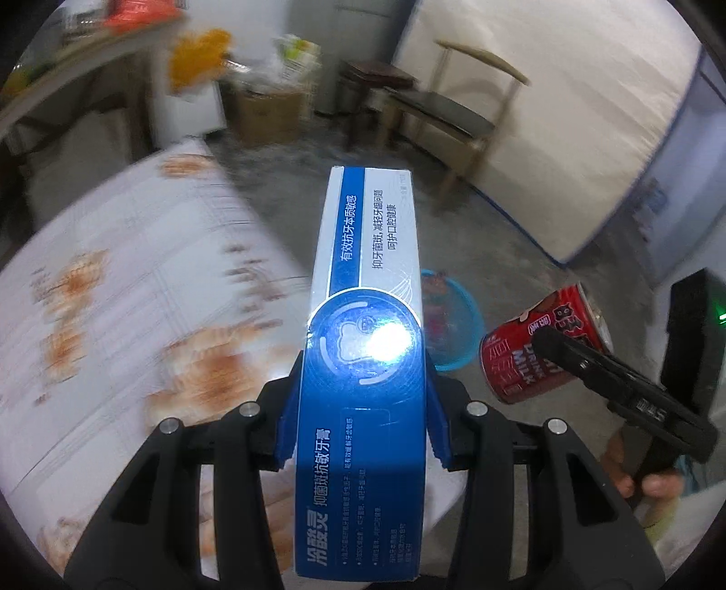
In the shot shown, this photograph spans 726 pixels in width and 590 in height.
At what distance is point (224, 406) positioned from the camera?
18.2 centimetres

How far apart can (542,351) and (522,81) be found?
116.7cm

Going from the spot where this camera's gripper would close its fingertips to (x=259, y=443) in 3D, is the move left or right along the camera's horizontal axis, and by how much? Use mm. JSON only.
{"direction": "left", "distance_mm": 29}

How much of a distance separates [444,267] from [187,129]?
1.389 metres

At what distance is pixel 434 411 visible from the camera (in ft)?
0.276

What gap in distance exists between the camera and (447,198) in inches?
48.57

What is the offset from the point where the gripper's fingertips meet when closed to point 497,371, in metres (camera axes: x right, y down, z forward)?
(0.090, 0.021, 0.036)

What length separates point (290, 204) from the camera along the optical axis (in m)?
1.002

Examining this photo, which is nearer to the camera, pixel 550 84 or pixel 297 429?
pixel 297 429

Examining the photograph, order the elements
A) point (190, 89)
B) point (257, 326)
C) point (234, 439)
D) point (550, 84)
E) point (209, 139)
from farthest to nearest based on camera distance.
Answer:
point (209, 139) → point (190, 89) → point (550, 84) → point (257, 326) → point (234, 439)

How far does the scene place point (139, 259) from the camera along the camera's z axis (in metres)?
0.232

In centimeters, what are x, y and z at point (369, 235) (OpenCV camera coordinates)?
(0.2, -2.4, 12.5)

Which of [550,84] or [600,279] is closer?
[550,84]

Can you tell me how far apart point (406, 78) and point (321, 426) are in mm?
1397

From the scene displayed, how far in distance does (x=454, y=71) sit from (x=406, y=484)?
1604 mm

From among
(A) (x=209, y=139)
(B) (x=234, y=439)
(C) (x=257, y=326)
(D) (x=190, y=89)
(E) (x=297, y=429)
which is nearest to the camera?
(B) (x=234, y=439)

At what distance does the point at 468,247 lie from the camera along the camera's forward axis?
1.067m

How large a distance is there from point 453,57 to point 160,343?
1.616 m

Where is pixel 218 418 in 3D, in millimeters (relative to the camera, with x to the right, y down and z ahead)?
(-111, 98, 175)

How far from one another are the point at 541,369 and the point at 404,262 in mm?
114

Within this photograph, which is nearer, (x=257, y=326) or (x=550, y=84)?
(x=257, y=326)

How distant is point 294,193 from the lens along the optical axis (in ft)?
3.413

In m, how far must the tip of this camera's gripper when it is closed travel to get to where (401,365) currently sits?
0.036

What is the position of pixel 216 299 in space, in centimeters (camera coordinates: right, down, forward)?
(-13.4, 0.9, 22.8)

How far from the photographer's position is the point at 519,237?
1.208 m

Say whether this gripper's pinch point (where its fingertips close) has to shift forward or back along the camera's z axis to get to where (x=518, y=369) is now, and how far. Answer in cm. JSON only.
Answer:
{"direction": "forward", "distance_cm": 2.3}

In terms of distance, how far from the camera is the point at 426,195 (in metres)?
1.210
